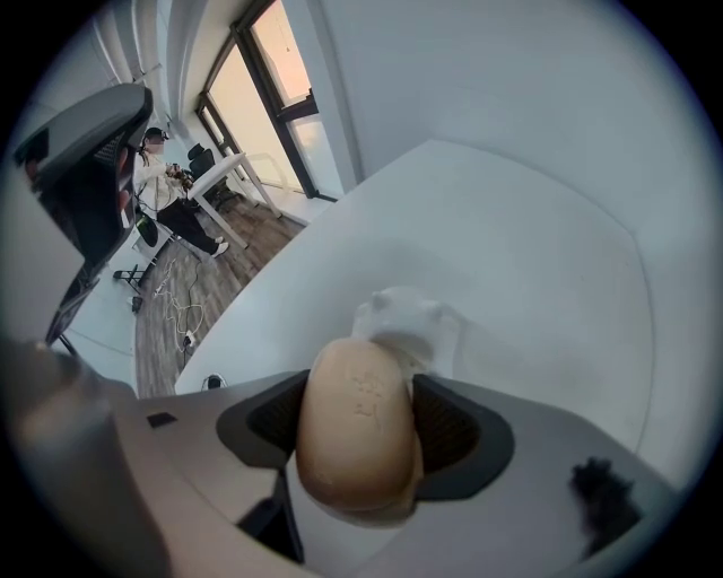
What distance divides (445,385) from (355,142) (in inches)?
31.23

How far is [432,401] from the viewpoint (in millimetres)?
66

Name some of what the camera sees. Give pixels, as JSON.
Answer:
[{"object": "small white soap dish", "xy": [408, 321]}]

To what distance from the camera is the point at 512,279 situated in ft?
0.504

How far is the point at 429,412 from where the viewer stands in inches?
2.63

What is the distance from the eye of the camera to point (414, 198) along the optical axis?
0.805 ft

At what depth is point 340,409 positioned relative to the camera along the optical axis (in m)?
0.068

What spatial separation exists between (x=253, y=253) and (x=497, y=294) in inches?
73.07

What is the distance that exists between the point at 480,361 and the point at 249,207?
288.8 cm

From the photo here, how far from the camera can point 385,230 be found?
0.727ft

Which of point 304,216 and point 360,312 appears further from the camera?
point 304,216

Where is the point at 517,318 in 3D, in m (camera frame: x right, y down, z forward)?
(0.155, 0.030, 0.134)

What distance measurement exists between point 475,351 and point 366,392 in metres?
0.115

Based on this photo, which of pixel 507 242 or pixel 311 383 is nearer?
pixel 311 383

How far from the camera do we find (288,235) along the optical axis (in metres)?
1.523

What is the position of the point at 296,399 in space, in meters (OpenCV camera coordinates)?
(-0.032, 0.054, 0.072)

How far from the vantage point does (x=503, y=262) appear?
165 millimetres

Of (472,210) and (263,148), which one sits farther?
(263,148)
